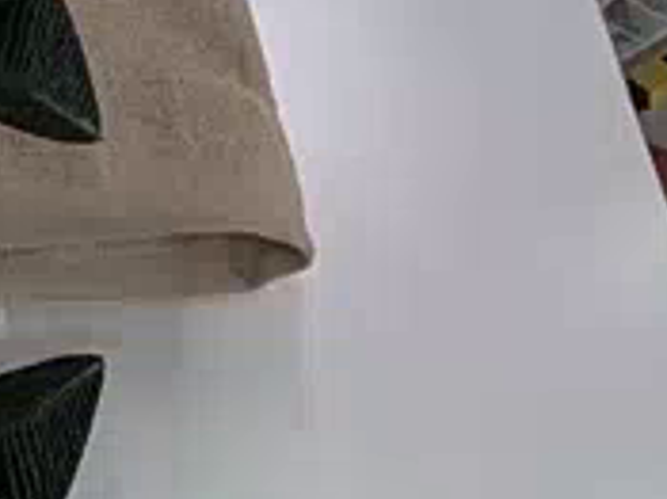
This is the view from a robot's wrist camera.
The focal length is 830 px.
(1) What is the true 3D distance from pixel column 550, row 203 to pixel column 413, row 439?
[A] 0.10 m [B] 0.36 m [C] 0.19 m
Solution: [C] 0.19 m
(2) What distance is pixel column 550, row 203 from the camera at?
[A] 0.46 m [B] 0.22 m [C] 0.10 m
Solution: [A] 0.46 m
(3) Camera-to-pixel column 303, row 169 range?
[A] 0.54 m [B] 0.22 m [C] 0.34 m
Solution: [C] 0.34 m
(4) What's the range from the camera to pixel column 276, row 409?
[A] 0.29 m [B] 0.03 m [C] 0.14 m [D] 0.07 m
Solution: [A] 0.29 m
